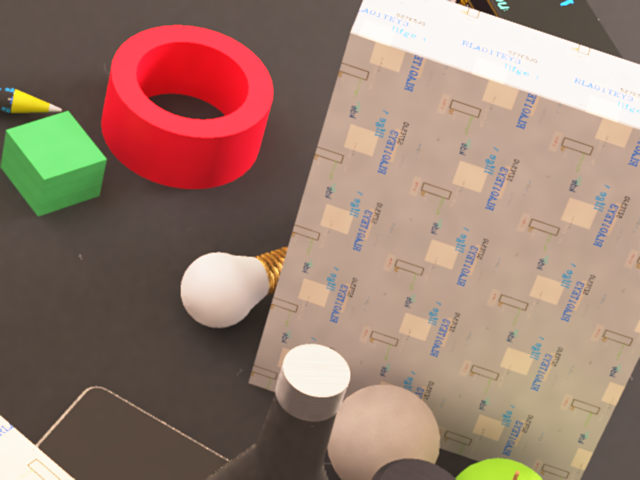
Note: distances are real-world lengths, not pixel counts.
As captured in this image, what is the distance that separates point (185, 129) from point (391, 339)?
0.23 meters

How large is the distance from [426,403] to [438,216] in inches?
5.99

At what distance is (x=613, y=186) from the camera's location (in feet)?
3.80

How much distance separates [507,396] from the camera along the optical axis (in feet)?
4.22

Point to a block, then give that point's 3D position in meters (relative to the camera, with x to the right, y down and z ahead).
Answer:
(53, 163), at (-0.170, -0.049, 1.384)

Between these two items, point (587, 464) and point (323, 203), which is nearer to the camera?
point (323, 203)

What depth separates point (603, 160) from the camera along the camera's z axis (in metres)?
1.15

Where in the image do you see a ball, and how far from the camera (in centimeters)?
(381, 431), 125.1 centimeters

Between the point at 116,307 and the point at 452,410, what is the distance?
0.22 metres

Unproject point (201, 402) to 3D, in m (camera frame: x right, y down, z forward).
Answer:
(-0.072, 0.099, 1.319)

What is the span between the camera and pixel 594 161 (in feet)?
3.78

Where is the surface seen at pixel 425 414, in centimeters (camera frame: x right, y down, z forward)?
(6.2, 10.2, 126.8)

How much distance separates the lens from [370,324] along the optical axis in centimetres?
127.5

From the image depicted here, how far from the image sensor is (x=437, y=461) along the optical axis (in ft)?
4.35

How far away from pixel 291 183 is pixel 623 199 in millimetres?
354

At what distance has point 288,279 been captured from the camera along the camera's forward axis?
49.89 inches

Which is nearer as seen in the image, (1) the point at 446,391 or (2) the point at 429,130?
(2) the point at 429,130

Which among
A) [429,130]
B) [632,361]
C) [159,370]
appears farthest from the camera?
[159,370]

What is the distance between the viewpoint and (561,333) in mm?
1242
